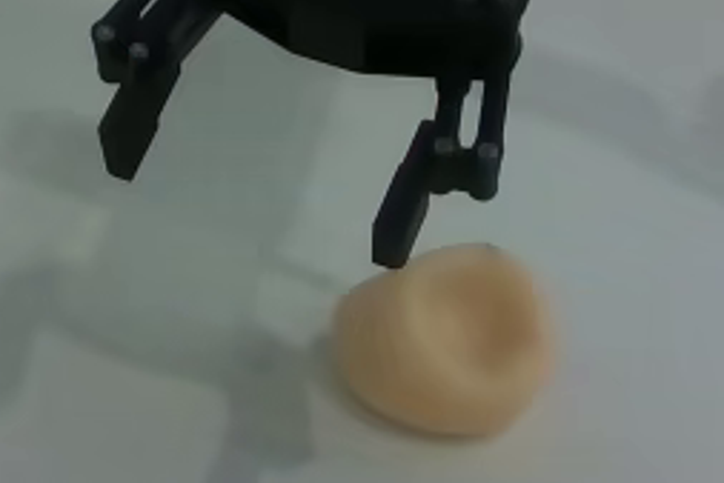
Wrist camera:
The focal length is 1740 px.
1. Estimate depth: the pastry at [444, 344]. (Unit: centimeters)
48.6
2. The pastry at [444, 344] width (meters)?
0.066
